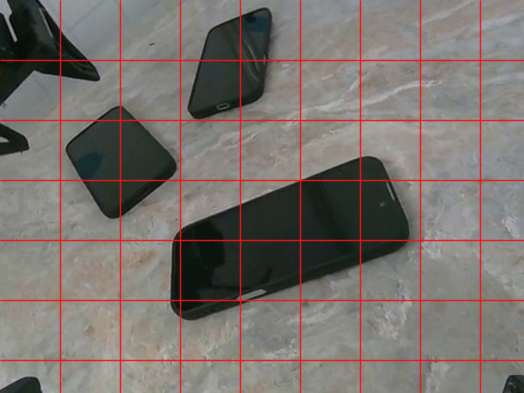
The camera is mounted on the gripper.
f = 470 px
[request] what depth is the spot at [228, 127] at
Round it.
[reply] about 41 cm
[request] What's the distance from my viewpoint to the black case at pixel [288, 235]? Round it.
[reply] about 28 cm
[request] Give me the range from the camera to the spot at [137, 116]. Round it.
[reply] about 49 cm
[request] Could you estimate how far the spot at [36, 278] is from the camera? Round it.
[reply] about 37 cm
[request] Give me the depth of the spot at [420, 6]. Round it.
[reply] about 41 cm
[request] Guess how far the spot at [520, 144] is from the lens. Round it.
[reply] about 27 cm
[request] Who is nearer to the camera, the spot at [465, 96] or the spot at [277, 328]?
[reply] the spot at [277, 328]
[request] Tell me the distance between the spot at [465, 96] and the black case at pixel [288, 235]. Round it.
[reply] about 16 cm
